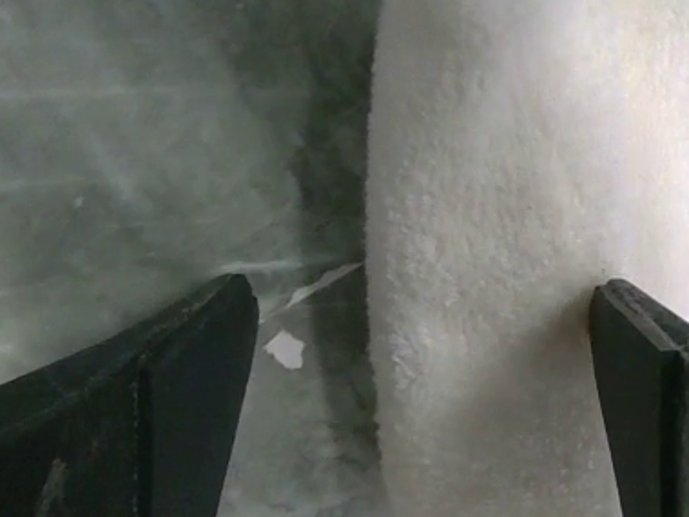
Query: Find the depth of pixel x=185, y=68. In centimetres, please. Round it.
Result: 15 cm
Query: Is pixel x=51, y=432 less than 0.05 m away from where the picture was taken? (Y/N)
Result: N
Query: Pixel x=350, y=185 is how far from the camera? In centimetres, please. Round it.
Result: 16 cm
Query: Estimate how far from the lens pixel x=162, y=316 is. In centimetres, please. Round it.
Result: 12 cm
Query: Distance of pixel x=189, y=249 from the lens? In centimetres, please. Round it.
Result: 15 cm
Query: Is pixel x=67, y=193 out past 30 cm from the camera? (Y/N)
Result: N
